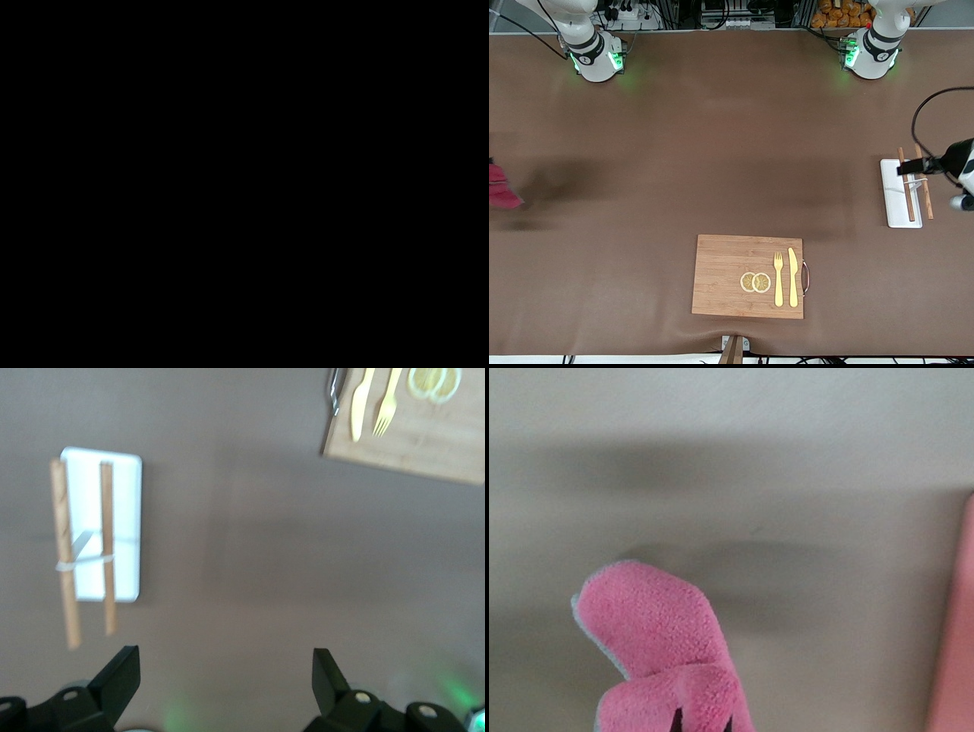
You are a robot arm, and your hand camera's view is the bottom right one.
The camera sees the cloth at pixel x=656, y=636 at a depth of seventeen centimetres.
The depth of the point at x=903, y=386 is twenty-five centimetres.
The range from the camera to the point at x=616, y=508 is twenty-seven centimetres.
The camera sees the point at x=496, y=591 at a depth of twenty-eight centimetres.
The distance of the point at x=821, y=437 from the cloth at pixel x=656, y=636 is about sixteen centimetres.
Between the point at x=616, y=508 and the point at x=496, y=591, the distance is nine centimetres.
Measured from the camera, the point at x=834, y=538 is twenty-eight centimetres away.
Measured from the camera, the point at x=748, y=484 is twenty-seven centimetres away.
